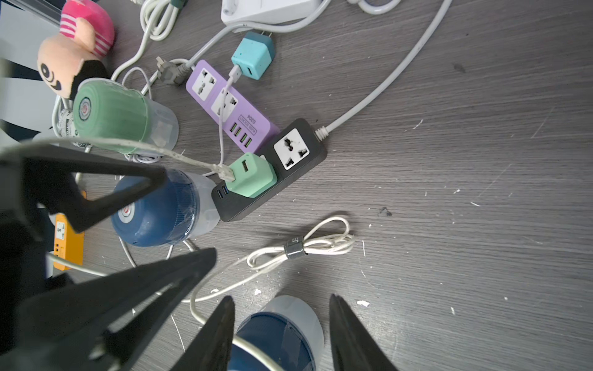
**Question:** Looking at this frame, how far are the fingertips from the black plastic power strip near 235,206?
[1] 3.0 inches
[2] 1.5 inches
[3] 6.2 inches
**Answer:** 3

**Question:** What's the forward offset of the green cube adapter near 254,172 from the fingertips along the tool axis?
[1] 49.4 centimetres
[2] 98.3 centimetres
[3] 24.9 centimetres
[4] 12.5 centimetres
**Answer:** 4

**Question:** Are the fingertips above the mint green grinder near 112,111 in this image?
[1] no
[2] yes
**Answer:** 1

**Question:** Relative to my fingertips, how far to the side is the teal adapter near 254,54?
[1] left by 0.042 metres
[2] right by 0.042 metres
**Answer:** 1

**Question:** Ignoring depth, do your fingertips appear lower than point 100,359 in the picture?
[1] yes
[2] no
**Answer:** 2

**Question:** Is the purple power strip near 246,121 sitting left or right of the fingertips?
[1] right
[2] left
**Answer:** 2

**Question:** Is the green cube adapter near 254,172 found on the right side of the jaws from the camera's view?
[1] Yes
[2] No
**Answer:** 2

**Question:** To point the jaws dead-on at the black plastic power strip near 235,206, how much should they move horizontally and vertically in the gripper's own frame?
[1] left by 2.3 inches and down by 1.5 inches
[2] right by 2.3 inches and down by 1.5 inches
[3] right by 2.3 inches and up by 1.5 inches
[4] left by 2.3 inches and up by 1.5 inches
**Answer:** 1

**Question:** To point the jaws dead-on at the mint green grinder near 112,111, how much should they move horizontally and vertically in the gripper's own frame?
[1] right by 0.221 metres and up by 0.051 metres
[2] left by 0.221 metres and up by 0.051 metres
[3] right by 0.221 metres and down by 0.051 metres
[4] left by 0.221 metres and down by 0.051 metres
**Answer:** 2

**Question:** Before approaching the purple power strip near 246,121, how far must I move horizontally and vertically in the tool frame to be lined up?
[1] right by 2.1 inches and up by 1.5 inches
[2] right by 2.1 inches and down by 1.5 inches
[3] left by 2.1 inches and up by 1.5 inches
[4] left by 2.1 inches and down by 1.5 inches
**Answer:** 3

